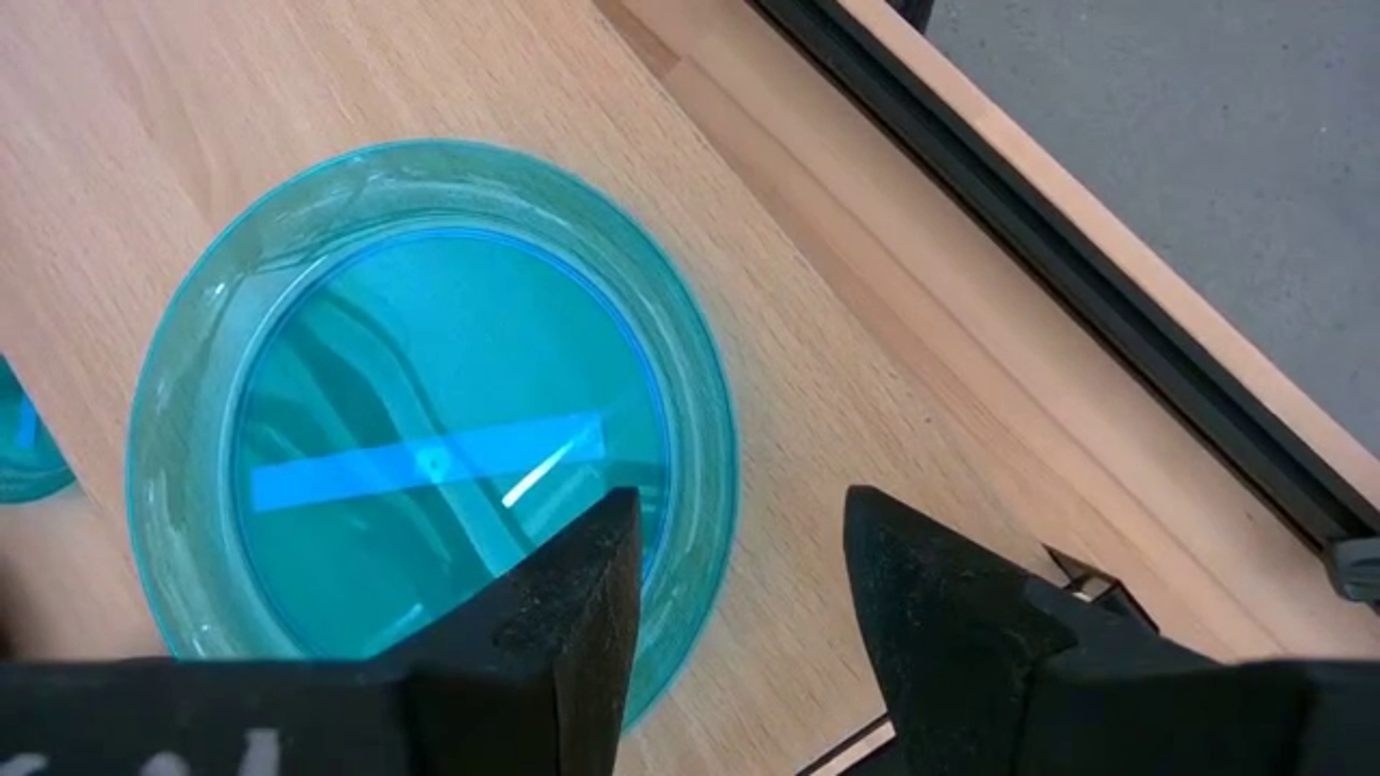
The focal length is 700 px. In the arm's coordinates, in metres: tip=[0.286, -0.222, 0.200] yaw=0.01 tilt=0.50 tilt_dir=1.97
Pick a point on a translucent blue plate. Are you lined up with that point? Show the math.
Translucent blue plate: at (434, 363)
Going straight down, the gripper lands at: (779, 498)
Offset right in the image ≈ -0.088 m
Offset up in the image ≈ 0.033 m
Image right, in the arm's axes = (cos(yaw), sin(yaw)) = (cos(0.01), sin(0.01)) = (1.000, 0.010)
Image up, in the arm's axes = (-sin(yaw), cos(yaw)) = (-0.010, 1.000)
Move = offset right × image right + offset up × image up = -0.088 × (1.000, 0.010) + 0.033 × (-0.010, 1.000) = (-0.088, 0.032) m
Goal = tip + move = (0.286, -0.222) + (-0.088, 0.032) = (0.198, -0.190) m
Distance to move = √((-0.088)² + 0.032²) = 0.094 m
Lined up (within 0.02 m)? 0.094 ≥ 0.02, so no
